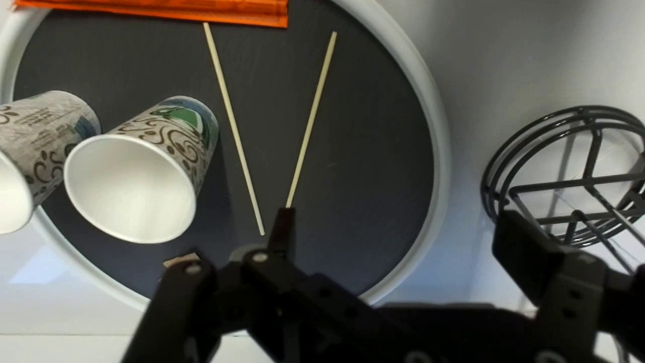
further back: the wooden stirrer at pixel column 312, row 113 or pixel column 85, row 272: Pixel column 85, row 272
